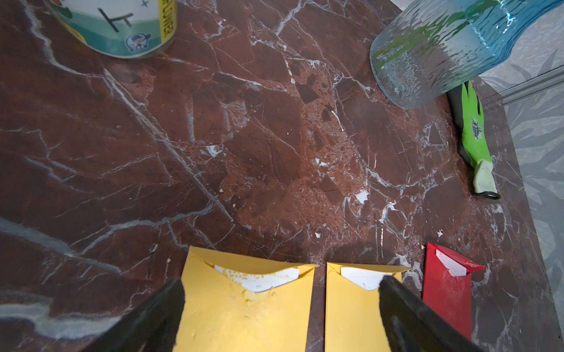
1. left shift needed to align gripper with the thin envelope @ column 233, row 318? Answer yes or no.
yes
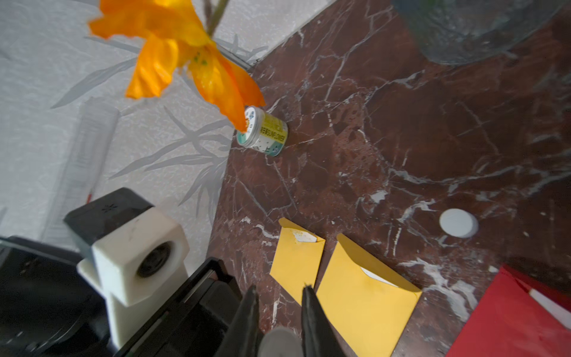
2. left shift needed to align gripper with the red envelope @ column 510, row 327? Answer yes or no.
no
